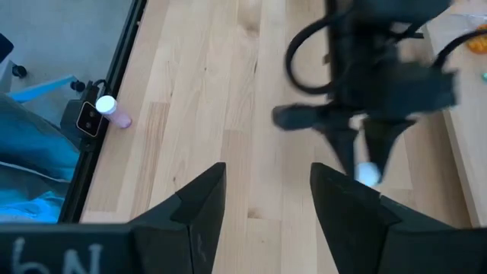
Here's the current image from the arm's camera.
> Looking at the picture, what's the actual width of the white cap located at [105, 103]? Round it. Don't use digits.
Three centimetres.
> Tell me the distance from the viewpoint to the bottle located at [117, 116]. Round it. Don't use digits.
Thirty-six centimetres.
